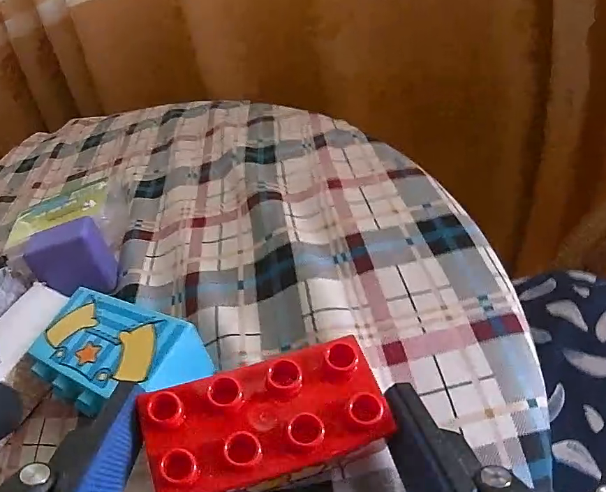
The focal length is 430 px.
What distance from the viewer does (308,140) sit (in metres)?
0.276

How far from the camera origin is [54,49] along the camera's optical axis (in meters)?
0.469

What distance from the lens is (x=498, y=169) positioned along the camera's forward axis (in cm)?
41.0

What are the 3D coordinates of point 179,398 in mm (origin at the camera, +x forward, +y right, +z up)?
(102, -31, -39)

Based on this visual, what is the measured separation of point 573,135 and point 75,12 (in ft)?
1.766

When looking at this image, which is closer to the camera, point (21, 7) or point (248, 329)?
point (248, 329)

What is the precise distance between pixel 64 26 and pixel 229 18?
0.243 m

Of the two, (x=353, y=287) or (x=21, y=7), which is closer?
(x=353, y=287)

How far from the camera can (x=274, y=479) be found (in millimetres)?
94

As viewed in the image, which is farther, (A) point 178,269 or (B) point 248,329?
(A) point 178,269

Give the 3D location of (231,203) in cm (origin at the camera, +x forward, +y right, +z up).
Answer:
(24.3, -4.1, 2.5)

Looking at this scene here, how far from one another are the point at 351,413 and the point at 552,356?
0.552ft

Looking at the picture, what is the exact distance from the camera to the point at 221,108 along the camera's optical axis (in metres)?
0.346

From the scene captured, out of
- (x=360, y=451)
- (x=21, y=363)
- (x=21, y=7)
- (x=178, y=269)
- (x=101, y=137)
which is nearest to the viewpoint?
(x=360, y=451)

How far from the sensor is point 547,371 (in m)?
0.200

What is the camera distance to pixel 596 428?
0.167m

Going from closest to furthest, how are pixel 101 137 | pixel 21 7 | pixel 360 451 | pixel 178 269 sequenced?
pixel 360 451 → pixel 178 269 → pixel 101 137 → pixel 21 7

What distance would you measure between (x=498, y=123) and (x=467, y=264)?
0.912 ft

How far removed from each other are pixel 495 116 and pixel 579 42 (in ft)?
0.431

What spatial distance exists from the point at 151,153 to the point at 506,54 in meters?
0.320

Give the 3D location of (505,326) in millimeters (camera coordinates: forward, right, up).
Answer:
(147, 77, -29)

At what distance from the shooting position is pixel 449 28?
1.226 feet

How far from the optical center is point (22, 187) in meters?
0.325
